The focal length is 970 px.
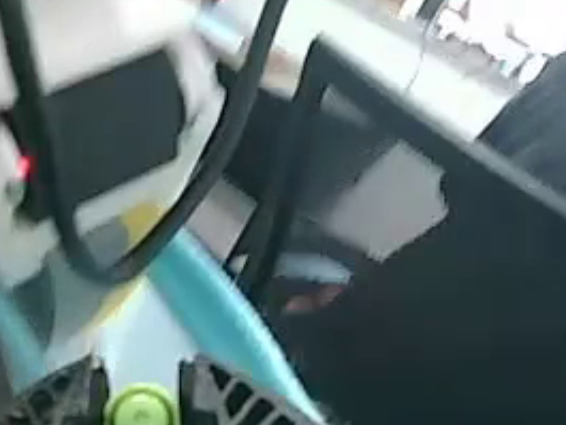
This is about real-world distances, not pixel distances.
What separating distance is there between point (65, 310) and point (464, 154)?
0.573m

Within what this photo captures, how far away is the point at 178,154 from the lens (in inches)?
6.50

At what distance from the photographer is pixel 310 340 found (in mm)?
832

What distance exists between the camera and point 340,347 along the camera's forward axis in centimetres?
81.1

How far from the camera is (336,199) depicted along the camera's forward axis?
0.794 meters

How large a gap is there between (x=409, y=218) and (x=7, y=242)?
24.55 inches

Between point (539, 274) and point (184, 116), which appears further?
point (539, 274)

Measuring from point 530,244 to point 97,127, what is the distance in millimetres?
588

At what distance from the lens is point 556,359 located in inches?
27.90

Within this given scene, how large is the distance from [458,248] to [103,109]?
1.992 feet

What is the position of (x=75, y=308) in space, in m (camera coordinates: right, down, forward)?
(-0.037, 0.017, 0.171)

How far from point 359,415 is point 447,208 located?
0.197 m

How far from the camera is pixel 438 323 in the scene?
75.1 centimetres

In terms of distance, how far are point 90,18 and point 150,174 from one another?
0.030m

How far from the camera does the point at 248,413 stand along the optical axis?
0.116 meters

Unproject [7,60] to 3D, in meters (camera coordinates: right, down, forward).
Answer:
(-0.038, -0.021, 0.129)

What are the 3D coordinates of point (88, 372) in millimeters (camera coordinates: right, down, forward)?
(-25, 21, 125)

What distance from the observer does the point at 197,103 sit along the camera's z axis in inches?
6.46

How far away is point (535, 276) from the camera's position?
0.703m

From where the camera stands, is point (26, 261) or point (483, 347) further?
point (483, 347)
